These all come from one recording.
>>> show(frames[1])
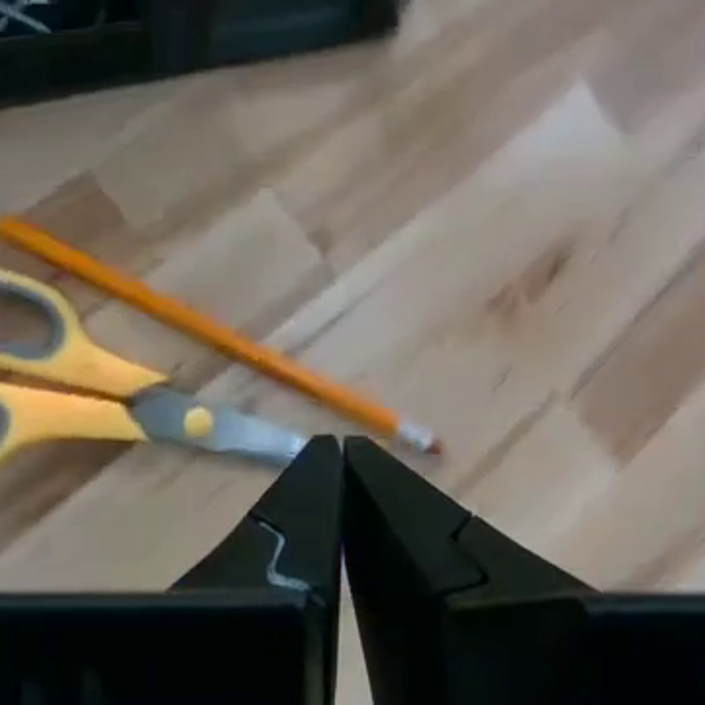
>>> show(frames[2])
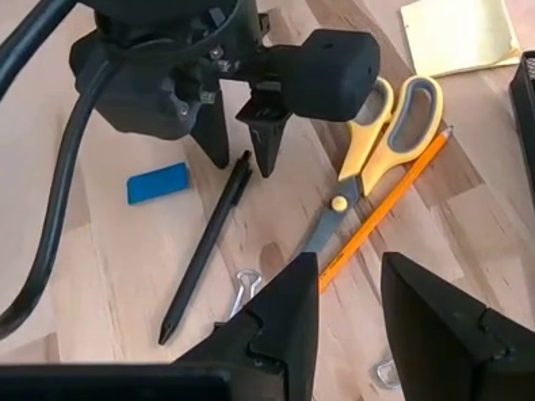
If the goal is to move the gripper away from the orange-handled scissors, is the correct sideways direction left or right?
Left.

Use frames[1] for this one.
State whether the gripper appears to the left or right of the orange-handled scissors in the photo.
Right.

